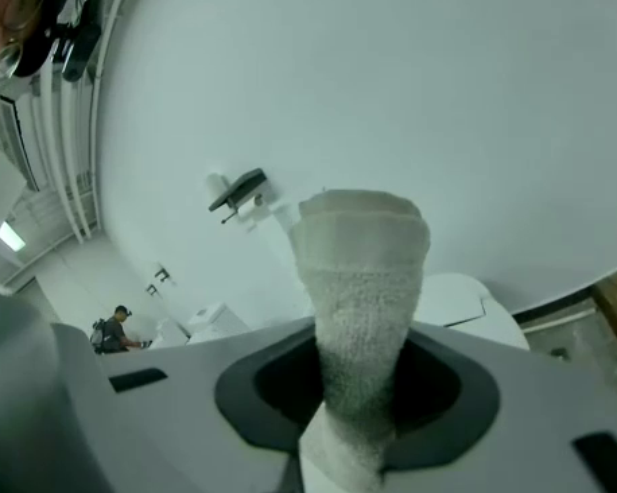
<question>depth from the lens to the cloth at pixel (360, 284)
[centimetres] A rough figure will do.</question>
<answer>about 7 cm</answer>
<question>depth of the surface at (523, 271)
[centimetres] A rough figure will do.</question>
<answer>about 45 cm</answer>
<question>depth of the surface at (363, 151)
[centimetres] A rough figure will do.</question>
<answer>about 51 cm</answer>
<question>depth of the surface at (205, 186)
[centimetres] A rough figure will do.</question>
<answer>about 79 cm</answer>
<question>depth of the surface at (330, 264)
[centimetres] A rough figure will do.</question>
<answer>about 8 cm</answer>
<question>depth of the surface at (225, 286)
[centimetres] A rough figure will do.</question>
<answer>about 140 cm</answer>
